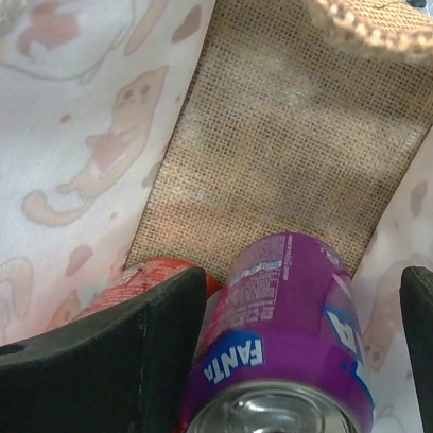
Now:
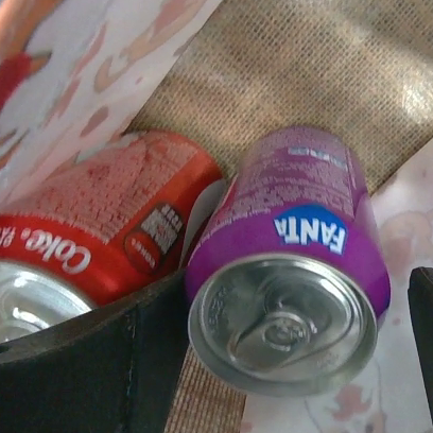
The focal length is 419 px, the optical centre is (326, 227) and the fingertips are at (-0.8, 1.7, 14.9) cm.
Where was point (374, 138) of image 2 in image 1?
[345, 204]
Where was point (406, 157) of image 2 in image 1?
[381, 212]
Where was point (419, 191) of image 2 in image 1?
[397, 241]
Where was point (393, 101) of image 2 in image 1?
[350, 166]
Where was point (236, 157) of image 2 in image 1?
[227, 260]
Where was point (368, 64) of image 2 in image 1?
[316, 142]
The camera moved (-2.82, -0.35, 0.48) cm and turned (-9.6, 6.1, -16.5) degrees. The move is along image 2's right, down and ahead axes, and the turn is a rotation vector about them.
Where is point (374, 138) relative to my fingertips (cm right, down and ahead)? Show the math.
In image 1: (345, 204)
Lens distortion: small
Without the rotation = (345, 204) rotated by (9.6, -6.1, 16.5) degrees = (317, 133)
Parallax in x = 317 − 374 = -57 px
Pixels from centre = 317 − 326 = -9 px
Depth = (focal length × move right − pixels from centre × move ahead) / parallax = (419 × (-2.82) − (-9) × 0.48) / (-57) = (-1181.58 − (-4.32)) / (-57) = -1177.26 / (-57) = 20.7 cm
Right of the camera = (x − centre x) × depth / focal length = (374 − 326) × 20.7 / 419 = 2.4 cm
Down from the camera = (y − centre y) × depth / focal length = (138 − 227) × 20.7 / 419 = -4.4 cm
From the fingertips = (right, down, depth) − fingertips = (2.4, -4.4, 20.7) − (-0.8, 1.7, 14.9) = (3.2, -6.1, 5.8) cm
Between the fingers? no
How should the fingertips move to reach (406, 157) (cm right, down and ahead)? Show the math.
In image 1: (381, 212)
Lens distortion: small
Without the rotation = (381, 212) rotated by (9.6, -6.1, 16.5) degrees = (349, 152)
Parallax in x = 349 − 406 = -57 px
Pixels from centre = 349 − 326 = 23 px
Depth = (focal length × move right − pixels from centre × move ahead) / parallax = (419 × (-2.82) − 23 × 0.48) / (-57) = (-1181.58 − 11.04) / (-57) = -1192.62 / (-57) = 20.9 cm
Right of the camera = (x − centre x) × depth / focal length = (406 − 326) × 20.9 / 419 = 4.0 cm
Down from the camera = (y − centre y) × depth / focal length = (157 − 227) × 20.9 / 419 = -3.5 cm
From the fingertips = (right, down, depth) − fingertips = (4.0, -3.5, 20.9) − (-0.8, 1.7, 14.9) = (4.8, -5.2, 6.0) cm
Between the fingers? no
